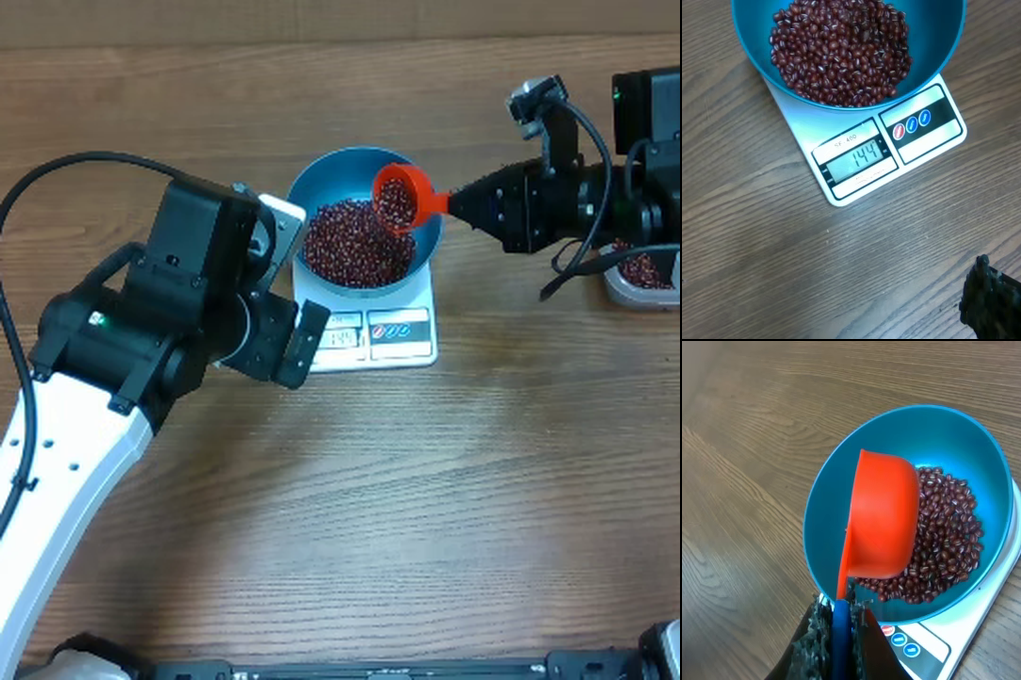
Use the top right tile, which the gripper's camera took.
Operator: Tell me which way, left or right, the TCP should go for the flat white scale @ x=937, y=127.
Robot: Right.
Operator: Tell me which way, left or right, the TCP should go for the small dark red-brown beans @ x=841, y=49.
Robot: Right.
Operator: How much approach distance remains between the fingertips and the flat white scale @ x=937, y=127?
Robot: 21.2 cm.
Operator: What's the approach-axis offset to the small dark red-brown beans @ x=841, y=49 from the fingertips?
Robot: 20.3 cm.
